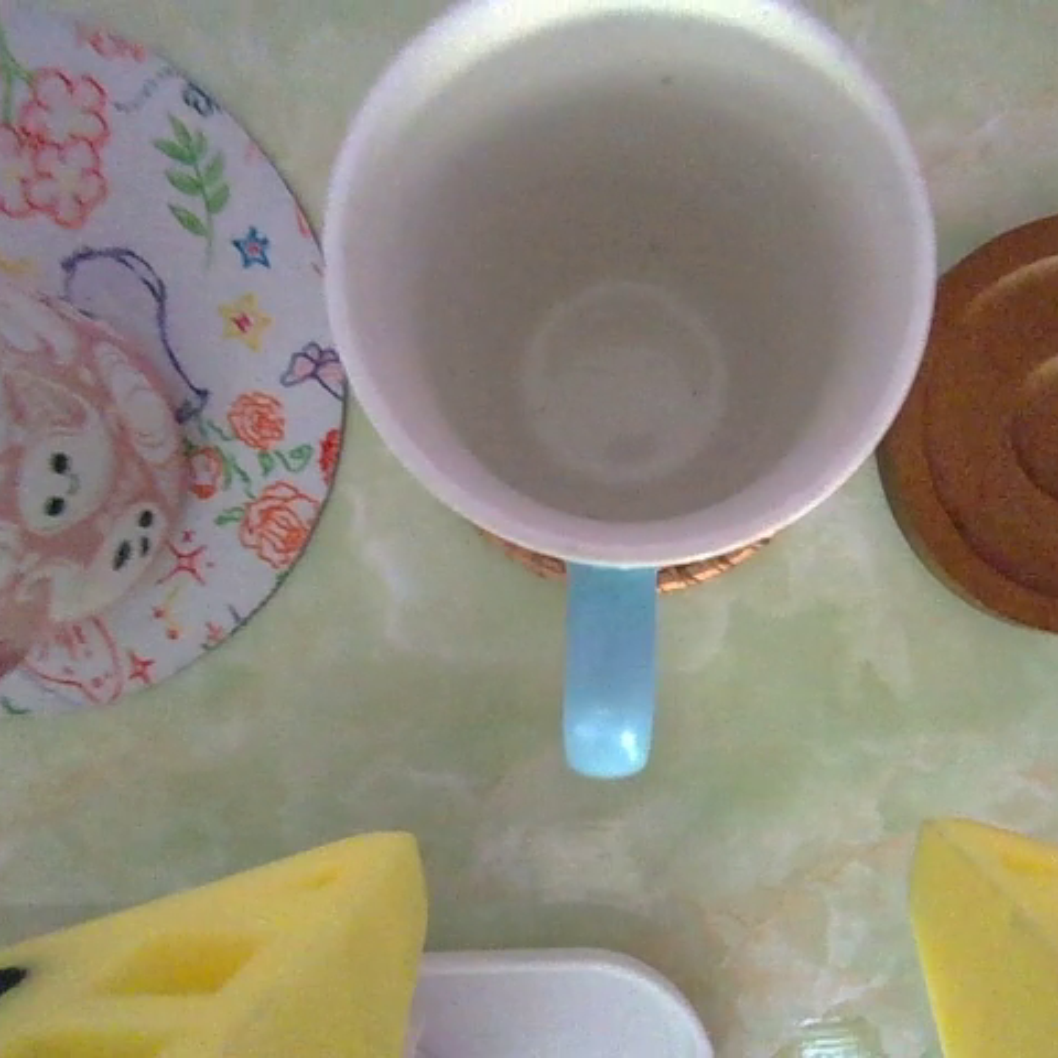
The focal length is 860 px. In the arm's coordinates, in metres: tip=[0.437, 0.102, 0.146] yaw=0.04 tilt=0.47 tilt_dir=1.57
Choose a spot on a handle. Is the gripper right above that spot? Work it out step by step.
Handle: at (609, 688)
Spot straight below the gripper: (654, 689)
Offset right in the image ≈ -0.007 m
Offset up in the image ≈ 0.014 m
Image right, in the arm's axes = (cos(yaw), sin(yaw)) = (cos(0.04), sin(0.04)) = (0.999, 0.040)
Image up, in the arm's axes = (-sin(yaw), cos(yaw)) = (-0.040, 0.999)
Move = offset right × image right + offset up × image up = -0.007 × (0.999, 0.040) + 0.014 × (-0.040, 0.999) = (-0.008, 0.014) m
New position = tip + move = (0.437, 0.102) + (-0.008, 0.014) = (0.429, 0.116) m
Distance to move = √((-0.008)² + 0.014²) = 0.016 m
Lined up (within 0.02 m)? 0.016 < 0.02, so yes
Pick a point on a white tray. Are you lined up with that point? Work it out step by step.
White tray: at (486, 1003)
Spot straight below the gripper: (654, 689)
Offset right in the image ≈ -0.045 m
Offset up in the image ≈ -0.080 m
Image right, in the arm's axes = (cos(yaw), sin(yaw)) = (cos(0.04), sin(0.04)) = (0.999, 0.040)
Image up, in the arm's axes = (-sin(yaw), cos(yaw)) = (-0.040, 0.999)
Move = offset right × image right + offset up × image up = -0.045 × (0.999, 0.040) + (-0.080) × (-0.040, 0.999) = (-0.042, -0.082) m
New position = tip + move = (0.437, 0.102) + (-0.042, -0.082) = (0.395, 0.020) m
Distance to move = √((-0.042)² + (-0.082)²) = 0.092 m
Lined up (within 0.02 m)? 0.092 ≥ 0.02, so no
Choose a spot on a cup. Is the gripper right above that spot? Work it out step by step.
Cup: at (609, 155)
Spot straight below the gripper: (654, 689)
Offset right in the image ≈ -0.006 m
Offset up in the image ≈ 0.103 m
Image right, in the arm's axes = (cos(yaw), sin(yaw)) = (cos(0.04), sin(0.04)) = (0.999, 0.040)
Image up, in the arm's axes = (-sin(yaw), cos(yaw)) = (-0.040, 0.999)
Move = offset right × image right + offset up × image up = -0.006 × (0.999, 0.040) + 0.103 × (-0.040, 0.999) = (-0.010, 0.103) m
New position = tip + move = (0.437, 0.102) + (-0.010, 0.103) = (0.427, 0.205) m
Distance to move = √((-0.010)² + 0.103²) = 0.103 m
Lined up (within 0.02 m)? 0.103 ≥ 0.02, so no
